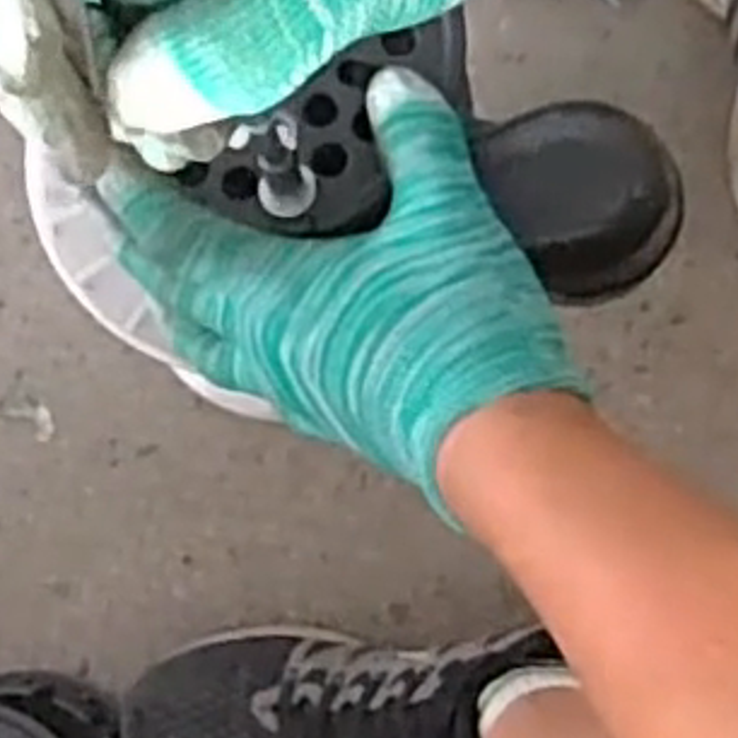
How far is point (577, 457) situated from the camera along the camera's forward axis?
0.379m

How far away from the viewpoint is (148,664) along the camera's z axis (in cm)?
72.4

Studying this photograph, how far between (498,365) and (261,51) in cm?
17.6

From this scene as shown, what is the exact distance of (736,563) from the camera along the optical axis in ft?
1.091

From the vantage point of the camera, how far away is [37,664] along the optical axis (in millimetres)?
730

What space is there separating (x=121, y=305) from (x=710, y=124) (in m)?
0.388

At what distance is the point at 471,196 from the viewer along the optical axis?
0.431m

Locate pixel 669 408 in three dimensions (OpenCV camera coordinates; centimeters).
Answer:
(15.8, 1.9, 75.2)

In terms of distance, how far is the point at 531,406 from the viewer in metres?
0.398

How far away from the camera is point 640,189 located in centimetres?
50.8

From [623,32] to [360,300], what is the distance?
0.411m

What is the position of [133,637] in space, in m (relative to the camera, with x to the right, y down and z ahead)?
(-0.124, 0.140, 0.731)

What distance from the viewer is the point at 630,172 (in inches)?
19.99

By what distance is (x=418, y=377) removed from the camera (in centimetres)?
41.8

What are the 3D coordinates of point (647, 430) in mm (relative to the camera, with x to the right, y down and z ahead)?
(146, 31, 747)
